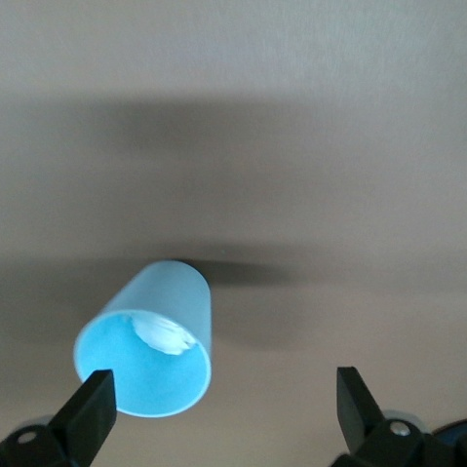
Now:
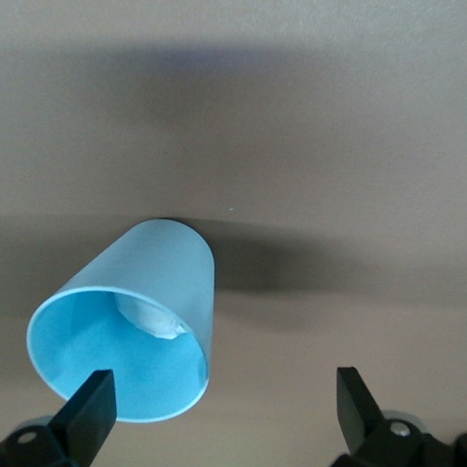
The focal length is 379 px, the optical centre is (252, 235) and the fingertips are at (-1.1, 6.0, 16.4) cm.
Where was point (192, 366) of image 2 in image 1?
[197, 372]
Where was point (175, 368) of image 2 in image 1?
[183, 375]
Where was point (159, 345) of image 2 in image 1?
[169, 359]
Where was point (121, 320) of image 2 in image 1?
[138, 341]
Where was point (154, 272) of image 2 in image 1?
[163, 297]
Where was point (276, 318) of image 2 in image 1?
[266, 337]
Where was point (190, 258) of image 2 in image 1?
[192, 289]
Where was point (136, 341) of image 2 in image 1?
[151, 357]
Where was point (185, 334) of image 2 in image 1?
[190, 349]
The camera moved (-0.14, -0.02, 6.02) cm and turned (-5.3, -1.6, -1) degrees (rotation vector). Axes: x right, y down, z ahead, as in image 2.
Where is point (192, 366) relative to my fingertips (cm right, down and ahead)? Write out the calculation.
Match in image 1: (197, 372)
Lens distortion: small
Corrected for the turn = (197, 372) rotated by (5.3, 1.6, 1) degrees = (207, 332)
Disparity in y = 332 - 366 = -34 px
Pixels from centre = 332 - 235 = 97 px
Depth = (focal length * move down - pixels from centre * move ahead) / disparity = (379 * (-0.02) - 97 * 6.02) / (-34) = (-7.58 - 583.94) / (-34) = -591.52 / (-34) = 17.4 cm
Right of the camera = (x - centre x) * depth / focal length = (192 - 252) * 17.4 / 379 = -2.8 cm
Down from the camera = (y - centre y) * depth / focal length = (366 - 235) * 17.4 / 379 = 6.0 cm
From the fingertips = (right, down, depth) - fingertips = (-2.8, 6.0, 17.4) - (-1.1, 6.0, 16.4) = (-1.7, 0.0, 1.0) cm
Would closing now pinch that exact spot? maybe
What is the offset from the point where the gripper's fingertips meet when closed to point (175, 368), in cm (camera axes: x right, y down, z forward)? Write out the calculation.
Match in image 1: (183, 375)
Lens distortion: small
Corrected for the turn = (183, 375) rotated by (5.3, 1.6, 1) degrees = (194, 335)
Disparity in y = 335 - 368 = -33 px
Pixels from centre = 335 - 235 = 100 px
Depth = (focal length * move down - pixels from centre * move ahead) / disparity = (379 * (-0.02) - 100 * 6.02) / (-33) = (-7.58 - 602) / (-33) = -609.58 / (-33) = 18.5 cm
Right of the camera = (x - centre x) * depth / focal length = (175 - 252) * 18.5 / 379 = -3.8 cm
Down from the camera = (y - centre y) * depth / focal length = (368 - 235) * 18.5 / 379 = 6.5 cm
From the fingertips = (right, down, depth) - fingertips = (-3.8, 6.5, 18.5) - (-1.1, 6.0, 16.4) = (-2.7, 0.5, 2.1) cm
Would closing now pinch that exact spot? no
